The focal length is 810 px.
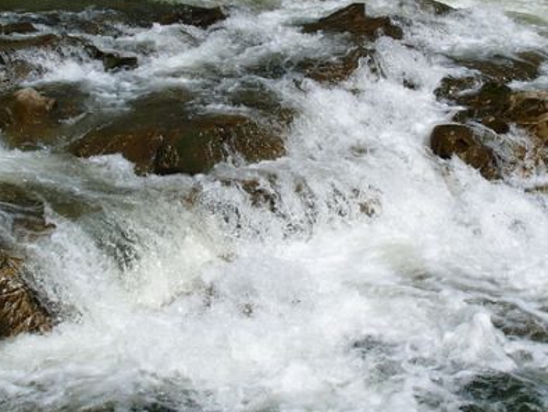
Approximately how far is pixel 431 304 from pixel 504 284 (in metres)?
0.75

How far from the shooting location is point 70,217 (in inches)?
282

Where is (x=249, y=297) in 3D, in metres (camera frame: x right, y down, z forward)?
(-0.20, 0.75, 6.75)

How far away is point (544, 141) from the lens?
8.69m

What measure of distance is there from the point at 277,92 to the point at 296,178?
2044 mm

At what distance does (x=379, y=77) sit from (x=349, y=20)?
1894mm

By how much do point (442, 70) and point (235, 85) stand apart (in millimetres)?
2692

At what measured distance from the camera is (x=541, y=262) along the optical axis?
23.7ft

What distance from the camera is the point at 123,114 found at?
9.20m

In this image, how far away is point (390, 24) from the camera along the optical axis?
11.2 meters

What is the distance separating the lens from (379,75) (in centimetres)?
1006

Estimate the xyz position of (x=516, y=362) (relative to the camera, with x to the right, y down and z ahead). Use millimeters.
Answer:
(1801, 1160, 5925)

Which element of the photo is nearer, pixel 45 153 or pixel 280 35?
pixel 45 153

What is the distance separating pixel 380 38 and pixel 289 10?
298 centimetres

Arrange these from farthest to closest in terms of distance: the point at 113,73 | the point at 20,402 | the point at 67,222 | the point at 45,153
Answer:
the point at 113,73 → the point at 45,153 → the point at 67,222 → the point at 20,402

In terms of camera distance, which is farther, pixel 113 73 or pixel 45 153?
pixel 113 73

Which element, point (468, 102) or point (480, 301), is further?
point (468, 102)

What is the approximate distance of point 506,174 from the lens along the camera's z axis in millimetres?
8393

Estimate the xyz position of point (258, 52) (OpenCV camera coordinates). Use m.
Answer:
(-0.22, -2.12, 11.14)

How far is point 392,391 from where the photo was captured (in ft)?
18.6

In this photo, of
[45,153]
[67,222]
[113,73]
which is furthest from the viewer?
[113,73]

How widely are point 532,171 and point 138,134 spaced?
165 inches

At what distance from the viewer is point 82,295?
6.65m
